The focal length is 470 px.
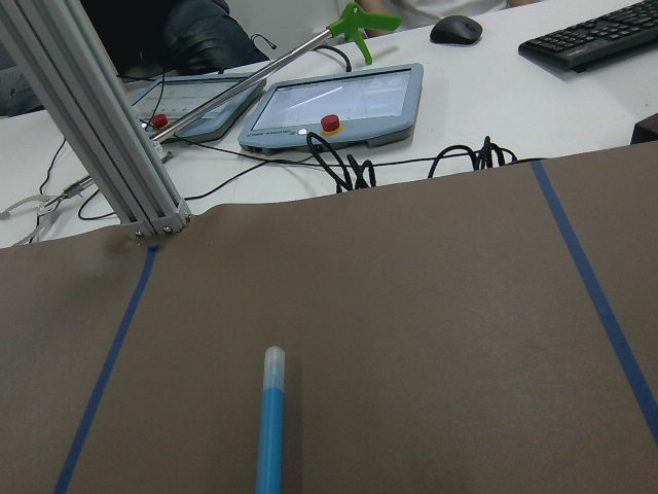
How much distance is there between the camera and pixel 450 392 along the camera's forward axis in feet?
1.082

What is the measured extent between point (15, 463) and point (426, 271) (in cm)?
36.8

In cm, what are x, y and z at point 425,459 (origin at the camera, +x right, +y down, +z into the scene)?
(6.2, 13.8, 30.6)

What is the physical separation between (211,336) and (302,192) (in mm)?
306

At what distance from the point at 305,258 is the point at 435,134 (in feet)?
1.133

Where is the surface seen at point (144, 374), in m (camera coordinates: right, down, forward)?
(-0.157, 0.110, 0.404)

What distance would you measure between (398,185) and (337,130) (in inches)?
9.64

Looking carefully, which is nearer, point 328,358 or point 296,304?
point 328,358

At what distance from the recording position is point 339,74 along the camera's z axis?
31.21 inches

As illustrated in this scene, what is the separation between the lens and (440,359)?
13.68 inches

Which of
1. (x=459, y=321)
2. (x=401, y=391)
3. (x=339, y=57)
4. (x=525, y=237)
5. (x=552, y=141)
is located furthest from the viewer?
(x=339, y=57)

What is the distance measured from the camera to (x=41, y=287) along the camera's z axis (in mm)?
513

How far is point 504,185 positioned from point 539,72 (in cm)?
38.0

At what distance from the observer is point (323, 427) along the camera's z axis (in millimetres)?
336

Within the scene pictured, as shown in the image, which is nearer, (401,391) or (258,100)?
(401,391)

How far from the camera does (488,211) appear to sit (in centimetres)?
42.6

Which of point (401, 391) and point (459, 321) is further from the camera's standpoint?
point (459, 321)

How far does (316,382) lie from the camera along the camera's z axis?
359mm

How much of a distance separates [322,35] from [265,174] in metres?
0.274

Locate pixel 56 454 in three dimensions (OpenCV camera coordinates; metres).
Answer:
(-0.217, 0.166, 0.375)

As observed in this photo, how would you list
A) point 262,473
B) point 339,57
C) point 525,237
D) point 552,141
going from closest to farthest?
point 262,473 → point 525,237 → point 552,141 → point 339,57

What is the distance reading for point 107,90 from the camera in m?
0.417

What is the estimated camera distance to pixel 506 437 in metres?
0.302
